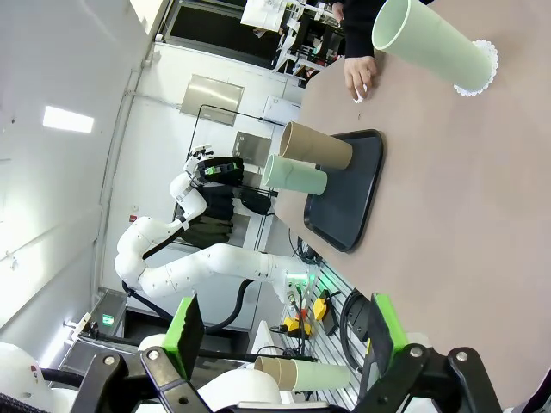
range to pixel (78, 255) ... 3.44 m
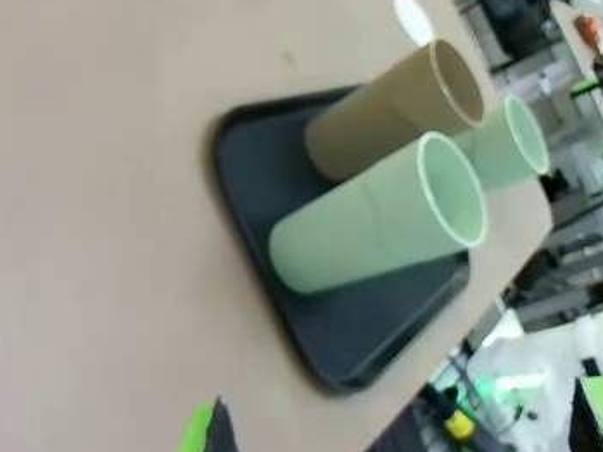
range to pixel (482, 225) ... 0.45 m
